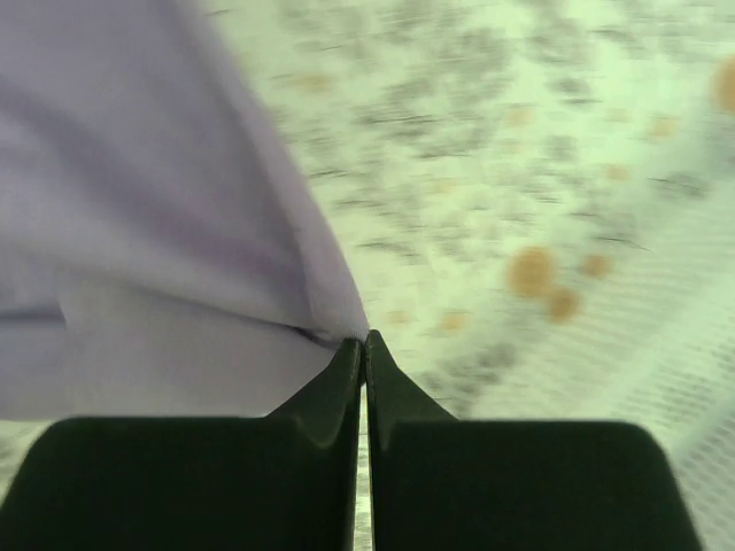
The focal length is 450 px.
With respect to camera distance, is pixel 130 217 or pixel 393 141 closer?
pixel 130 217

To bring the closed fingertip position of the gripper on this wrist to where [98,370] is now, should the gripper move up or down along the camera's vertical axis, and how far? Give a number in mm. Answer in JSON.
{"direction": "down", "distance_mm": 32}

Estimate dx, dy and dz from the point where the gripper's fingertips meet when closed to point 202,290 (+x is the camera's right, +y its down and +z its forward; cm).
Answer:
(-9.0, -1.3, 10.0)

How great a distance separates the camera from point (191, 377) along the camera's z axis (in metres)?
0.267

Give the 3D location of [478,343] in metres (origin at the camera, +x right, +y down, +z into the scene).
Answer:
(0.079, 0.045, 0.325)

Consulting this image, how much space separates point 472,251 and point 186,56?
7.97 inches

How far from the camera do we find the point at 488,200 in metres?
0.295

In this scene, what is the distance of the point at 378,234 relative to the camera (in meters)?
0.282

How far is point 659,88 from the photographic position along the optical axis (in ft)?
1.000

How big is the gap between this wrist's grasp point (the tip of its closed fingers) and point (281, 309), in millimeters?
121

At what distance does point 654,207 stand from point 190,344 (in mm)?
336

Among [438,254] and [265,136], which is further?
[438,254]

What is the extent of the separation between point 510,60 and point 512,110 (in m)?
0.029

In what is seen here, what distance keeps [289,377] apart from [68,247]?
0.459ft

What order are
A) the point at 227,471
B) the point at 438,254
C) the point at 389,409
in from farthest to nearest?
the point at 438,254, the point at 389,409, the point at 227,471

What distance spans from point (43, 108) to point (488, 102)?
9.49 inches

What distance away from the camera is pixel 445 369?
0.323 metres

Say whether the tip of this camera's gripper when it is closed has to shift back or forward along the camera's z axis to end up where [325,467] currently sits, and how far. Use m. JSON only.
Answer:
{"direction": "back", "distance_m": 0.103}

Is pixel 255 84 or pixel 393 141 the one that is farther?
pixel 393 141

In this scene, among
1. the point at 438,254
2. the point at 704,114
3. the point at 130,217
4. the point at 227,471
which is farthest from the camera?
the point at 704,114

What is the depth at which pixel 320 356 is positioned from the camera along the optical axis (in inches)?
11.11

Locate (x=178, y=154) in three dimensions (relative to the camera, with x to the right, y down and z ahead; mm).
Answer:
(-100, -67, 237)

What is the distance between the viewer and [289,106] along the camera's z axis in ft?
0.814

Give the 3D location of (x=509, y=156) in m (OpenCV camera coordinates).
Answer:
(0.091, -0.080, 0.290)

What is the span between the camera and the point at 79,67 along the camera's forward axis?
0.217 metres

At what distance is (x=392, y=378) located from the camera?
0.100m

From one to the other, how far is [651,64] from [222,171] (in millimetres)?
287
